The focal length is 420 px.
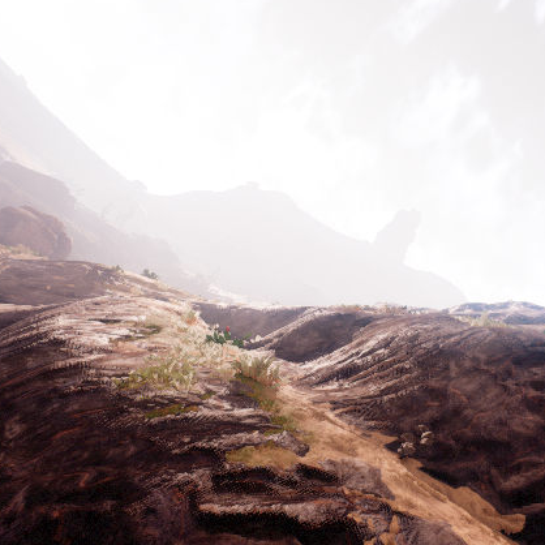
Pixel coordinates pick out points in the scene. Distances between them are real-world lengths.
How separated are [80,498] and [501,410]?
4.63 meters

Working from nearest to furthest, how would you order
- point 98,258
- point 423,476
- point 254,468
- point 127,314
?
point 254,468
point 423,476
point 127,314
point 98,258

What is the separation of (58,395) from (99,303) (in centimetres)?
397

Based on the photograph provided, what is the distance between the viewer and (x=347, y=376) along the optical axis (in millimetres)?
7104

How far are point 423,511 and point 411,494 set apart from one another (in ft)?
0.61

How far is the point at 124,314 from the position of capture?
7.05m

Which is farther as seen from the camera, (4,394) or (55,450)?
(4,394)

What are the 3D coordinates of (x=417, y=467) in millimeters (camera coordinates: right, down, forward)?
(1584, 2074, 4463)

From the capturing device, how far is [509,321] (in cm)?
2581

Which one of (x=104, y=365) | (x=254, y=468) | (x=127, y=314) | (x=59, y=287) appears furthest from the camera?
(x=59, y=287)

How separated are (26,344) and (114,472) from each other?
3143 millimetres

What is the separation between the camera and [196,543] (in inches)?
99.7

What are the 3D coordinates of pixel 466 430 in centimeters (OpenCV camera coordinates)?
(236, 190, 493)

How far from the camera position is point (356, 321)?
39.4 feet

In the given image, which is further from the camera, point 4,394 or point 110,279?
point 110,279

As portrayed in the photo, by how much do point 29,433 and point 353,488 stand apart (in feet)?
8.45

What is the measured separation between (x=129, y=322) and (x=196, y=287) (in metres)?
72.3

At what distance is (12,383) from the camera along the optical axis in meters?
4.58

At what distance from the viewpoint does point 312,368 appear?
319 inches

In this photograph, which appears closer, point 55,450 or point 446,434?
point 55,450

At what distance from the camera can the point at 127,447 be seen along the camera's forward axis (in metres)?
3.37

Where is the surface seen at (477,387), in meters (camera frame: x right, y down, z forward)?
(2.82, 1.56, 5.49)

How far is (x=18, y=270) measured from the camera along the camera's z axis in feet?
73.4
